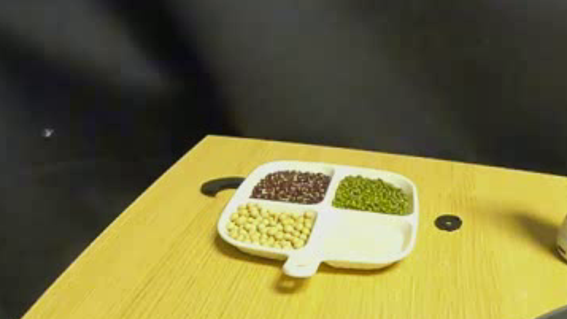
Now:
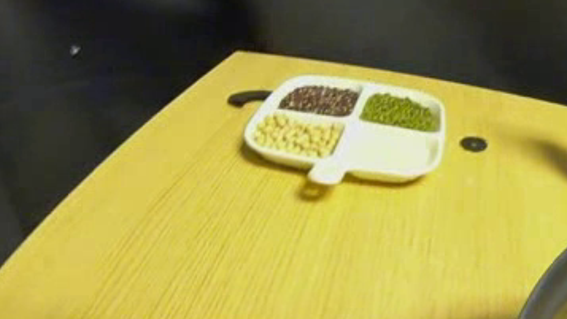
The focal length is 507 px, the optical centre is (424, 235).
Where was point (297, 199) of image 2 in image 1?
[274, 291]
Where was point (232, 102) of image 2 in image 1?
[205, 190]
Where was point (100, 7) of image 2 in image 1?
[72, 87]
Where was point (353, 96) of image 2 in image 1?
[325, 180]
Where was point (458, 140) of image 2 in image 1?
[432, 220]
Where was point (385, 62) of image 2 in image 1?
[354, 139]
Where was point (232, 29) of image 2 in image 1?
[201, 110]
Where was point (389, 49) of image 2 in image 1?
[358, 125]
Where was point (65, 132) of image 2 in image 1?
[44, 214]
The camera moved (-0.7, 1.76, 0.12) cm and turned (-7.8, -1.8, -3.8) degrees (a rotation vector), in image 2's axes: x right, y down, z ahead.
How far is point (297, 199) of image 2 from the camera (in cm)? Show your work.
Match in image 1: (274, 291)
Lens distortion: too large to triangulate
Estimated depth ≈ 34.6 cm
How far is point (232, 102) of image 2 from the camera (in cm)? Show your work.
Match in image 1: (205, 190)
Lens distortion: too large to triangulate
Estimated depth ≈ 44.2 cm
